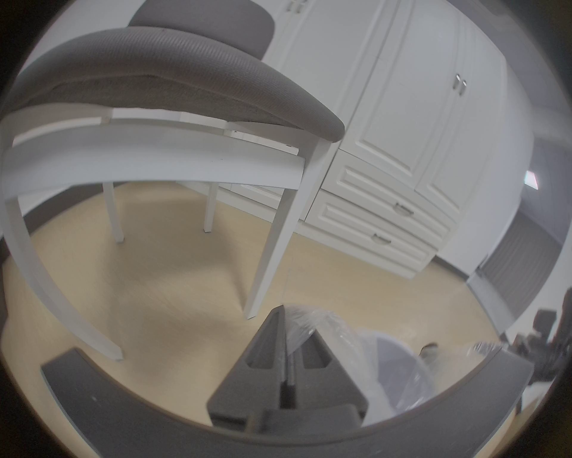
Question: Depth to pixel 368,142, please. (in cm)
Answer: 52.1 centimetres.

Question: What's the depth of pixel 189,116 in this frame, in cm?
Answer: 58.1 centimetres.

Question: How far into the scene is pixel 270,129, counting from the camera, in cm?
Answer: 21.3 centimetres.

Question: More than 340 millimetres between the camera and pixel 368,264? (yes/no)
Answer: Yes.

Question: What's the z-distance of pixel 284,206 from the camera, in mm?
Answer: 207 millimetres.

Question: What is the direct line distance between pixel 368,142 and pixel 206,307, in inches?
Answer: 30.8 inches.

